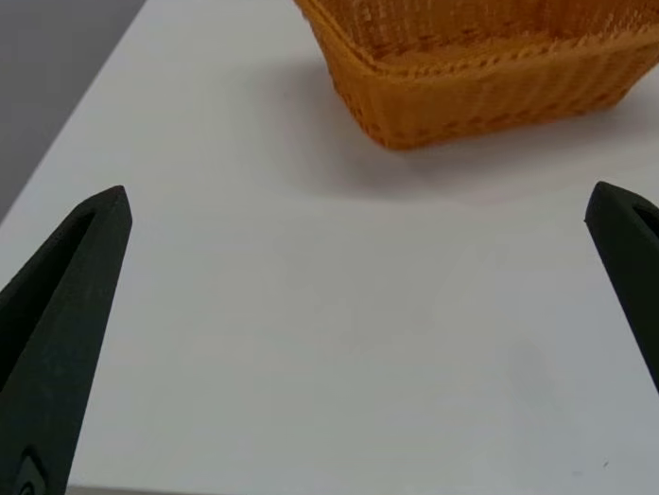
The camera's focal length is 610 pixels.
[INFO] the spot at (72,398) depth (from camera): 89 mm
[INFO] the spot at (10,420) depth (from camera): 71 mm
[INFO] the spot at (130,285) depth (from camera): 376 mm
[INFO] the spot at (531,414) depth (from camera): 320 mm
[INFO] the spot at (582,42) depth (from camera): 434 mm
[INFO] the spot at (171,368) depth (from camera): 335 mm
